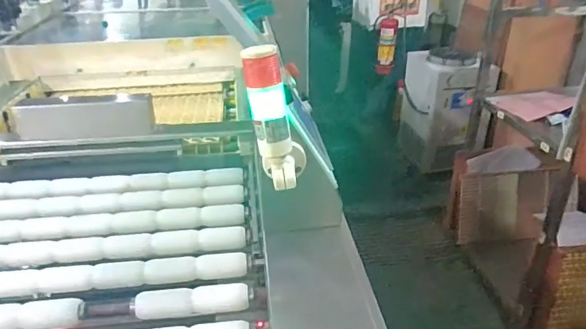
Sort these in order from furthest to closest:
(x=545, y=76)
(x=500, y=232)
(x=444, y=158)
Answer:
(x=444, y=158)
(x=545, y=76)
(x=500, y=232)

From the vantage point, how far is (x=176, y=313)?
723mm

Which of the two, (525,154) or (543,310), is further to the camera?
(525,154)

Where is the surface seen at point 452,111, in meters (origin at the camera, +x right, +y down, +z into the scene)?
(0.840, -0.279, 2.398)

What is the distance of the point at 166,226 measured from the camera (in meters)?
0.932

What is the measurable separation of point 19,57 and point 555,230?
183.6cm

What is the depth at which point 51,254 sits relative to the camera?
0.866 metres

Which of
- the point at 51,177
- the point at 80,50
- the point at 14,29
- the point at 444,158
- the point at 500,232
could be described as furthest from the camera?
the point at 444,158

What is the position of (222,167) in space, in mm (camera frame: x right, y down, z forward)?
(-174, 8, 1119)

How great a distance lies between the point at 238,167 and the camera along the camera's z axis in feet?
3.760

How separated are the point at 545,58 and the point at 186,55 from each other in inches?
65.73

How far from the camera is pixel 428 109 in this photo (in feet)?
7.916

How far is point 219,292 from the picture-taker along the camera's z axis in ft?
2.446

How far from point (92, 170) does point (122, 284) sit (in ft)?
1.352

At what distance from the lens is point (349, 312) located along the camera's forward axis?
635 mm

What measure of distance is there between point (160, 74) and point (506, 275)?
5.184 ft

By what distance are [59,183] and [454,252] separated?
67.97 inches

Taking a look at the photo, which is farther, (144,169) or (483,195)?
(483,195)

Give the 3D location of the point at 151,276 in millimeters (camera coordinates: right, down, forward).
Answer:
(-246, 194, 790)

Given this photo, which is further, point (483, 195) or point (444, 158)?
point (444, 158)

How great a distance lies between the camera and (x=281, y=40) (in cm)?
258.5

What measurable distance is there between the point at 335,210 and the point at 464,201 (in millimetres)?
1375

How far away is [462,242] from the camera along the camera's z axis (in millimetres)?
2022
